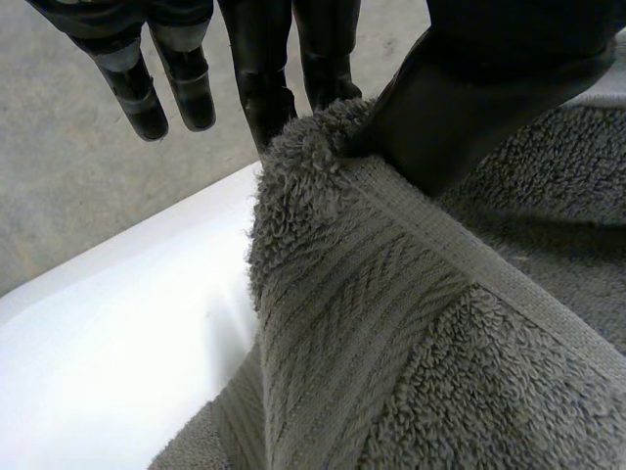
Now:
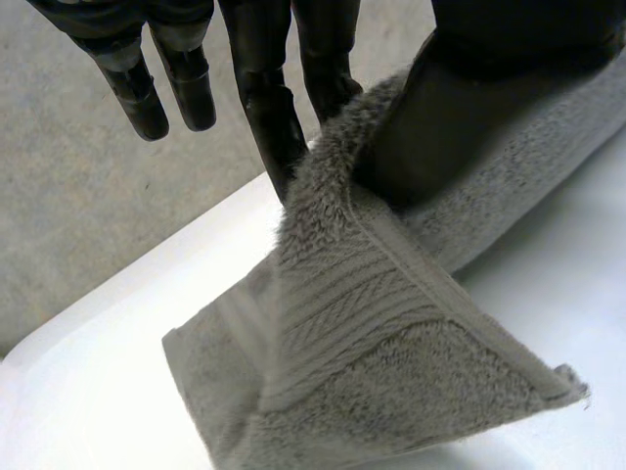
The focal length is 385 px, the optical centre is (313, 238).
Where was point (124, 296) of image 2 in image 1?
[118, 261]
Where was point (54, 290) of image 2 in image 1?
[47, 242]
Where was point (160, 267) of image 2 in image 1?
[165, 233]
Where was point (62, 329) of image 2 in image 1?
[46, 289]
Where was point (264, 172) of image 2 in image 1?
hidden
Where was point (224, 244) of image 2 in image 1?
[241, 216]
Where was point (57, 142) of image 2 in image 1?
[62, 70]
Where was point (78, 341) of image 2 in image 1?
[56, 307]
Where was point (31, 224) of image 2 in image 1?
[26, 164]
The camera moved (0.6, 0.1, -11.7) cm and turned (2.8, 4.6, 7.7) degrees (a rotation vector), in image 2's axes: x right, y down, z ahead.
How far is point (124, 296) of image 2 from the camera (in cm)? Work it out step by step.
Match in image 1: (118, 261)
Lens distortion: small
Corrected for the turn = (118, 261) rotated by (-2.8, -4.6, -7.7) degrees = (83, 311)
Disparity in x = 83 − 124 = -41 px
Pixels from centre = 83 − 313 = -230 px
Depth = (focal length × move right − pixels from centre × move ahead) / disparity = (385 × 0.6 − (-230) × (-11.7)) / (-41) = (231 − 2691) / (-41) = -2460 / (-41) = 60.0 cm
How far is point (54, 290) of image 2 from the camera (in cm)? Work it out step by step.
Match in image 1: (47, 242)
Lens distortion: small
Corrected for the turn = (47, 242) rotated by (-2.8, -4.6, -7.7) degrees = (2, 302)
Disparity in x = 2 − 54 = -52 px
Pixels from centre = 2 − 313 = -311 px
Depth = (focal length × move right − pixels from centre × move ahead) / disparity = (385 × 0.6 − (-311) × (-11.7)) / (-52) = (231 − 3638.7) / (-52) = -3407.7 / (-52) = 65.5 cm
